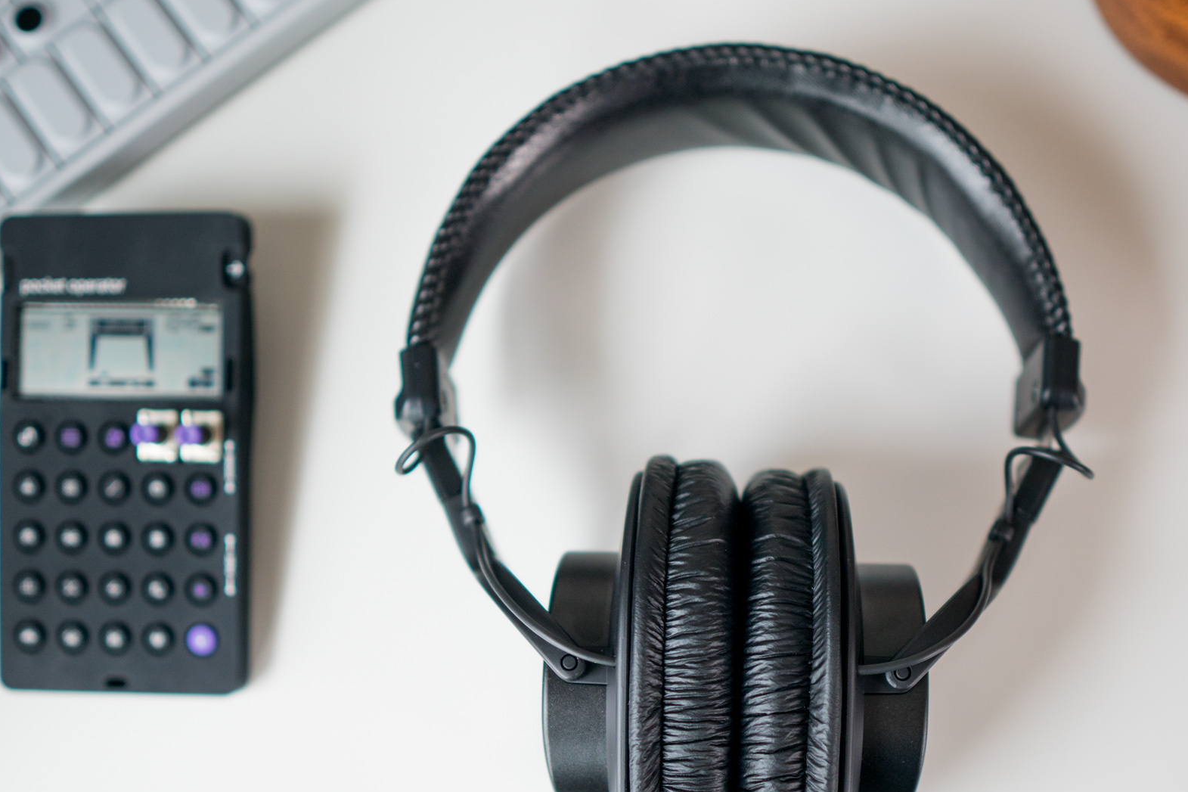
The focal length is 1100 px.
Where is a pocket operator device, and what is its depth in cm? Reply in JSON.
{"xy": [127, 451], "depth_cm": 28.5}
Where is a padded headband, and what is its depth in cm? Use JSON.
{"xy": [746, 120], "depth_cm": 26.1}
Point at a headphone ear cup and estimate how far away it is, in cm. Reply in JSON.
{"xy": [826, 700], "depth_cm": 20.7}
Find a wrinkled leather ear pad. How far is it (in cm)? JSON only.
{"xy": [648, 681], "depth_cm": 20.8}
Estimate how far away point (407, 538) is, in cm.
28.5
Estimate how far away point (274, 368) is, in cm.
29.3
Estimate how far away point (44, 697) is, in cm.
29.0
